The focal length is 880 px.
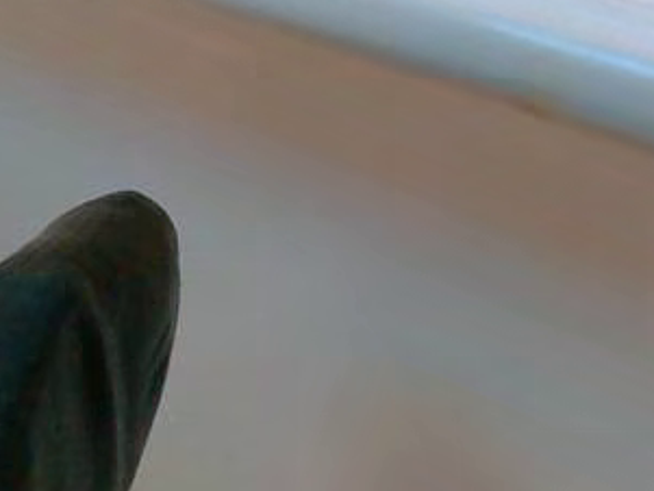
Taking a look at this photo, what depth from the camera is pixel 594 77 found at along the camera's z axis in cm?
7.1

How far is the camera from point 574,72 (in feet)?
0.234

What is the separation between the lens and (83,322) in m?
0.073

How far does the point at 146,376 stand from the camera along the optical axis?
8.8cm
